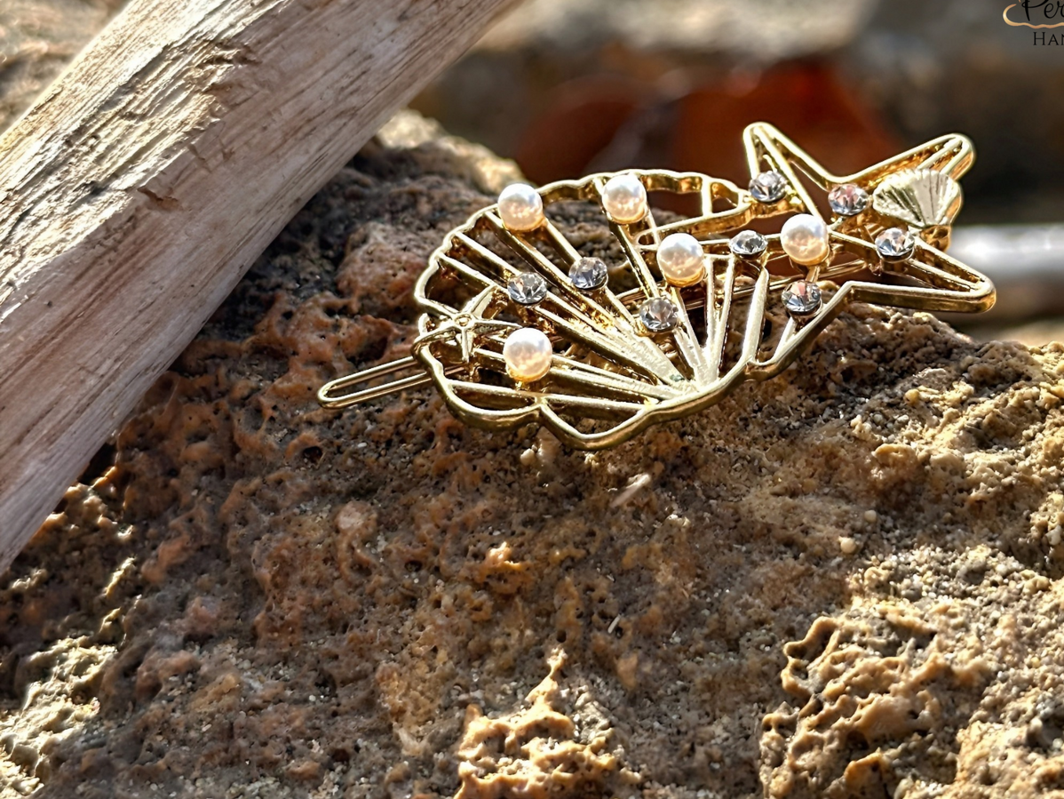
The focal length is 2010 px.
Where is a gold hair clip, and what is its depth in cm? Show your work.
Position in the image: (668, 283)
Endpoints: (323, 387), (960, 206)
Apparent size = sqrt((960 - 323)^2 + (387 - 206)^2) = 662 px
Physical size ≈ 6.0 cm
Distance from the camera = focal length * physical size / apparent size = 2010 * 6.0 / 662 = 18.2 cm
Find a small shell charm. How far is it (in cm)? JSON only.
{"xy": [919, 197], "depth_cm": 19.0}
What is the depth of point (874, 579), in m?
0.166
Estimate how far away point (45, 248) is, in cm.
17.3
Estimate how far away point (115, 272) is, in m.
0.175
